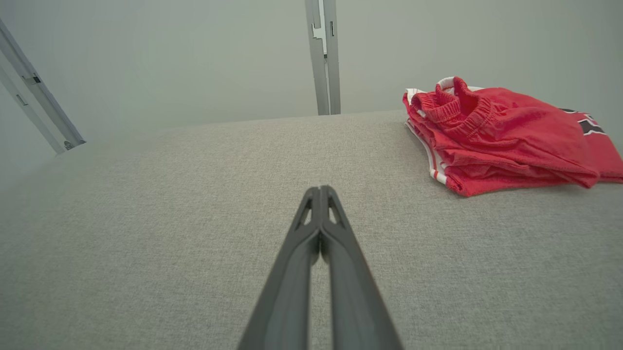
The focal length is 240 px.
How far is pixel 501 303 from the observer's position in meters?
0.171

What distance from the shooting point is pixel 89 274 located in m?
0.233

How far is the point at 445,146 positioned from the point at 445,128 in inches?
0.84

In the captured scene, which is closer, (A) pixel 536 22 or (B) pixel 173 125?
(A) pixel 536 22

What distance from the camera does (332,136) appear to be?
1.267ft

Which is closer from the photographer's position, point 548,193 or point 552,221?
point 552,221

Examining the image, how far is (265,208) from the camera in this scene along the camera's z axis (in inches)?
10.57

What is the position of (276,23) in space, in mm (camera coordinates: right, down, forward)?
(-97, -415, 652)

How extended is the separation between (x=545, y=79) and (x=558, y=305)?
2.591 feet

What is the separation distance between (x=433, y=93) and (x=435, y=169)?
0.123 m

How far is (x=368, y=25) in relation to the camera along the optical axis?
0.635 meters

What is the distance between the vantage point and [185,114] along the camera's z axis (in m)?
0.844

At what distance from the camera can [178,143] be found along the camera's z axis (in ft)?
1.451

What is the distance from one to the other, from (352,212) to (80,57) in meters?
1.041

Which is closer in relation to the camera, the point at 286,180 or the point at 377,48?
the point at 286,180

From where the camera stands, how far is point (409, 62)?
26.71 inches

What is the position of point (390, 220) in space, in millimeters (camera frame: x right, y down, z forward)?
(77, 46, 235)

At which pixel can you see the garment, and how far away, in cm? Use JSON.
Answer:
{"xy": [501, 135], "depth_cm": 23.9}
